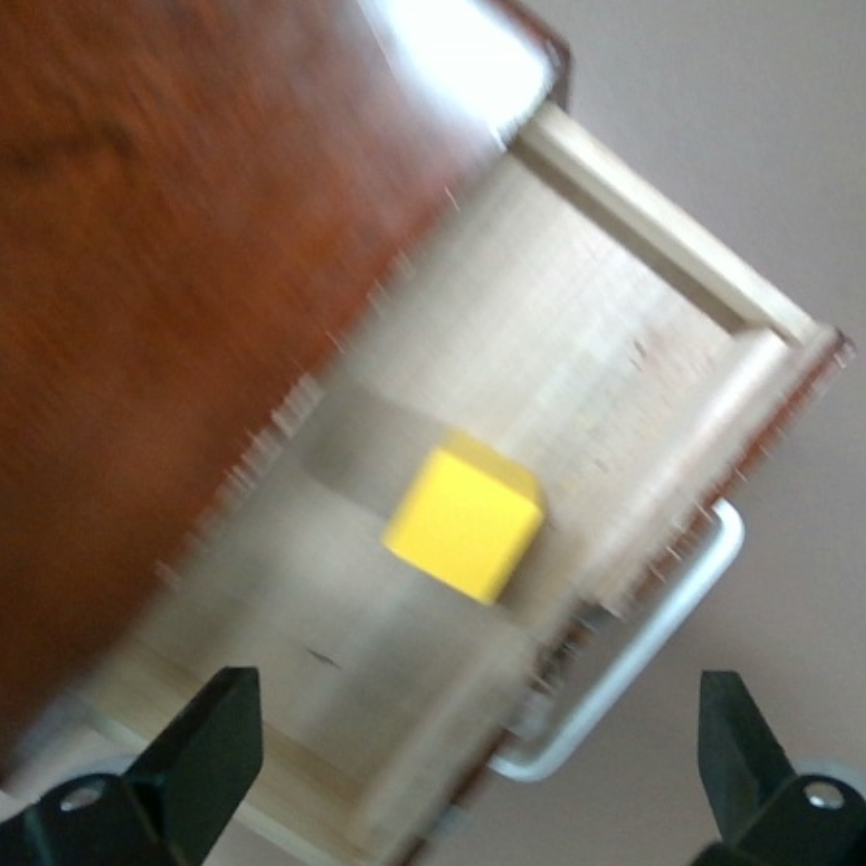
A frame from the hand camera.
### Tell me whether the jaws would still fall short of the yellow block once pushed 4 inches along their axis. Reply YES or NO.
YES

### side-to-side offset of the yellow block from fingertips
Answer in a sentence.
The horizontal offset in the image from the tool tip to the yellow block is 0.5 inches left.

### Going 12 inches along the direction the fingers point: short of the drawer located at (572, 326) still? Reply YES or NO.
NO

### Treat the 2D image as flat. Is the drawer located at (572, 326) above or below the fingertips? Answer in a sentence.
The drawer located at (572, 326) appears above the fingertips in the 2D image.

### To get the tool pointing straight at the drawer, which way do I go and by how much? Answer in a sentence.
Centering the claw on the drawer means moving it 1.2 inches right and 3.4 inches up.

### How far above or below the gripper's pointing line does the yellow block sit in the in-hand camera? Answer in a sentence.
In the wrist view, the vertical jog that puts the tool tip in line with the yellow block is 0.3 inches up.

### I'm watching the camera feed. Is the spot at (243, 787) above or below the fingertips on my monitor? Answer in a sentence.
In the camera image, the spot at (243, 787) is below the fingertips.

